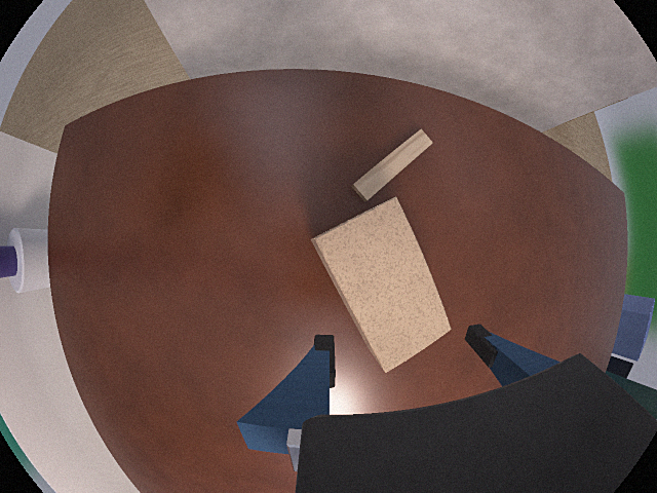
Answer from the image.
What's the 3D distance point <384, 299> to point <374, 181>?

0.09 m

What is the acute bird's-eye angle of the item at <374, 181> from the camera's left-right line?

42 degrees

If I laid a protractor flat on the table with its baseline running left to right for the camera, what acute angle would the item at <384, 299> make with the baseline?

63 degrees

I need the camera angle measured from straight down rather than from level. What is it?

7 degrees

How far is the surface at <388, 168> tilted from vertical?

90 degrees

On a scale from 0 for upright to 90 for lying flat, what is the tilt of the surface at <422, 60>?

0 degrees

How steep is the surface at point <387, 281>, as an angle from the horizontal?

0 degrees

